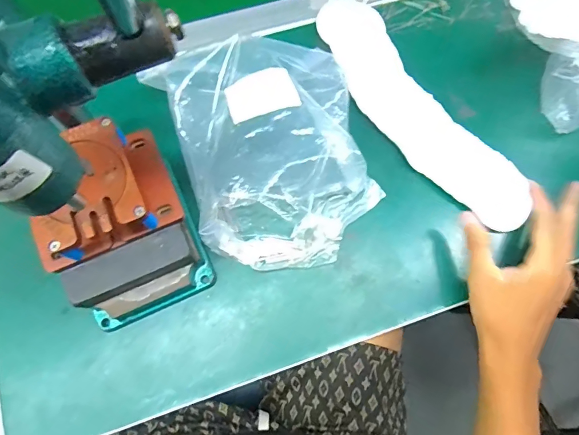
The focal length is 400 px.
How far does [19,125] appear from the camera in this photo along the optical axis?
0.536 feet

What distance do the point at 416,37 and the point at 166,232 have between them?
1.151 feet

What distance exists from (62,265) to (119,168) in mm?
91

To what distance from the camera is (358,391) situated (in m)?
0.49

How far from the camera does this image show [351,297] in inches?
14.76

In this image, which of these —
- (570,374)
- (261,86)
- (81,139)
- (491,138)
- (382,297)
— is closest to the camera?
(81,139)

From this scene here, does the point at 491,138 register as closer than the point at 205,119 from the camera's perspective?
No

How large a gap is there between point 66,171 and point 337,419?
1.390 feet

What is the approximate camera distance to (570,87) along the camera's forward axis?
1.276ft

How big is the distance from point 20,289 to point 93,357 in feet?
0.32

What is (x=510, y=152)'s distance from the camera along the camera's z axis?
0.44m

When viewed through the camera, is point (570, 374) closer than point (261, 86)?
No

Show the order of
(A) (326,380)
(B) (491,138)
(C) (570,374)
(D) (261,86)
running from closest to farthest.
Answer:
(D) (261,86) < (B) (491,138) < (A) (326,380) < (C) (570,374)

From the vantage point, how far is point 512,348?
334mm

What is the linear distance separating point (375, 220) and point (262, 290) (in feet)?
0.42

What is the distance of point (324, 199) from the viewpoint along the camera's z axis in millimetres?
397

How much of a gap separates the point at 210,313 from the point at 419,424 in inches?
21.61

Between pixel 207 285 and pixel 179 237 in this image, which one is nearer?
pixel 179 237

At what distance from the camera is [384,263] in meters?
0.39

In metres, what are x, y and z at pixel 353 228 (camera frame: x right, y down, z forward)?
(0.062, 0.010, 0.387)

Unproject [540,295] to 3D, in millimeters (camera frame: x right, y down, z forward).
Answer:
(205, 63, 327)

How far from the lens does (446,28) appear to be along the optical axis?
0.46 metres

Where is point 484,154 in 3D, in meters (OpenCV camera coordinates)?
(0.198, -0.064, 0.404)
